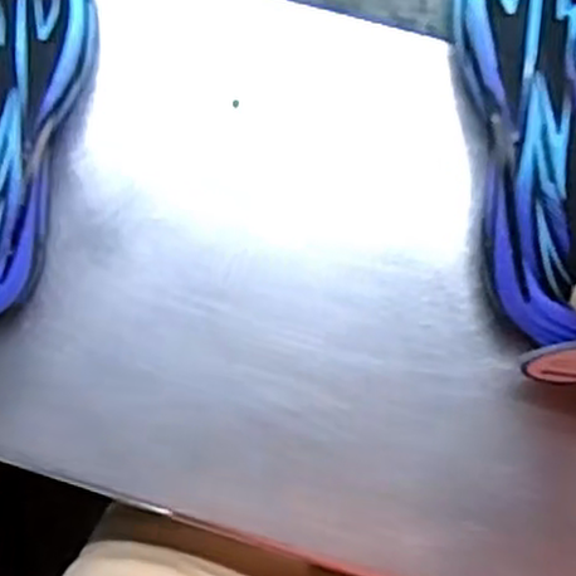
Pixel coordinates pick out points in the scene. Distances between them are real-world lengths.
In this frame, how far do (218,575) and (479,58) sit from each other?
26.4cm

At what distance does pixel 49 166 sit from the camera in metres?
0.420

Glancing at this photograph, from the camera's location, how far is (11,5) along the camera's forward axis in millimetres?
388

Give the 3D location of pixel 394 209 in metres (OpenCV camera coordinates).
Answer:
(0.048, -0.034, 0.431)

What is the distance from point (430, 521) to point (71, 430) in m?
0.165

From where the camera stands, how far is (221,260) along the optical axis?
418mm

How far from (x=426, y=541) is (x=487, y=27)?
214 mm

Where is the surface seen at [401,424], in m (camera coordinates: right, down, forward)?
(0.049, 0.060, 0.394)

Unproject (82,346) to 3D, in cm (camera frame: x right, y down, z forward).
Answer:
(-9.4, 2.7, 40.9)

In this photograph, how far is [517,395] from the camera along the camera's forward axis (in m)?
0.399

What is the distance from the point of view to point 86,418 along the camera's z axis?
0.403m

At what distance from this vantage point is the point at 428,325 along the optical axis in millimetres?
406

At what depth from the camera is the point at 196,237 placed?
0.421m

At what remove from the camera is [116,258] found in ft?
1.364

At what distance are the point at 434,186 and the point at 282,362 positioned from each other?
11.0 centimetres

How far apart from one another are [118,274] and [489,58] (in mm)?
181

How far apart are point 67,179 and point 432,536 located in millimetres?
231

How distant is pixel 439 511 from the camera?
0.392 metres
